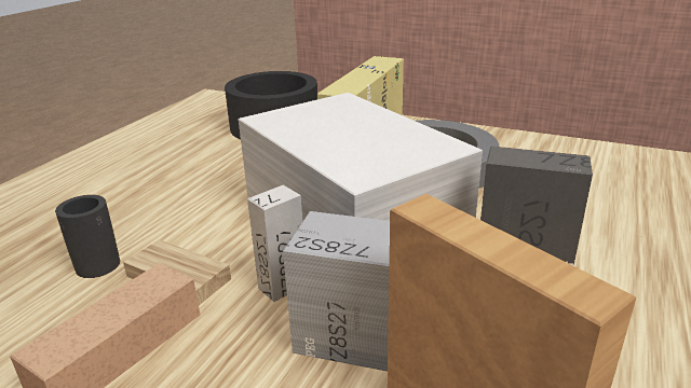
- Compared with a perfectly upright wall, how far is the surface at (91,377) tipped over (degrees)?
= 0
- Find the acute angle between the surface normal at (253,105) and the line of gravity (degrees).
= 90
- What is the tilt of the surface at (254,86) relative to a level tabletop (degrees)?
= 90
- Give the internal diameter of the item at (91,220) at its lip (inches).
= 1
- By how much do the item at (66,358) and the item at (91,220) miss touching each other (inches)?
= 2
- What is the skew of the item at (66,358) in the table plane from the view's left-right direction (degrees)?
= 56
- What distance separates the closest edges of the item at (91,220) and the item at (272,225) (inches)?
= 4
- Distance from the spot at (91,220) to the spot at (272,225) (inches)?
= 5
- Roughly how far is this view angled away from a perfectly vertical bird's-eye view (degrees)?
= 62
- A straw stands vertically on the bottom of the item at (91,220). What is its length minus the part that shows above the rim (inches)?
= 2
